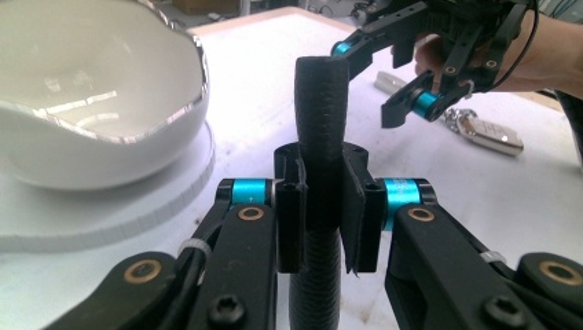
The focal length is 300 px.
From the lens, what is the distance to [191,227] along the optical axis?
0.198 metres

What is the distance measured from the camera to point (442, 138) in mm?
335

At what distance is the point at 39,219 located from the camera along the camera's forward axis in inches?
6.70

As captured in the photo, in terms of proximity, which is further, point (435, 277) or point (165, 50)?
point (165, 50)

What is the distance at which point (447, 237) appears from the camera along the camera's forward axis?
0.064 m

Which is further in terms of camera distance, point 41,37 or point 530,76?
point 530,76

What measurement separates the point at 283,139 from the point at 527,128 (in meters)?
0.335

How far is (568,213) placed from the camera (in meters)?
0.273

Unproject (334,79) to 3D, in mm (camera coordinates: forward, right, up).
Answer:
(98, 14, 28)

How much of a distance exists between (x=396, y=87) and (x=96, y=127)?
336 mm

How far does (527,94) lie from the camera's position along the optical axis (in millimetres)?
483

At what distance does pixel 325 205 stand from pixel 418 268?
0.046 meters

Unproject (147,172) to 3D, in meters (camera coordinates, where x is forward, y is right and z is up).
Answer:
(0.180, -0.087, -0.004)

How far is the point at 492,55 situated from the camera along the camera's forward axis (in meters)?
0.194

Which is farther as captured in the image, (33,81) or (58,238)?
(33,81)

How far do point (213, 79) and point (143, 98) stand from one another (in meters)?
0.131

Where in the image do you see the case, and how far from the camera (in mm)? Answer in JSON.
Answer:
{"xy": [319, 124], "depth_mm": 100}

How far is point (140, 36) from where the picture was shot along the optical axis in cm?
21.9
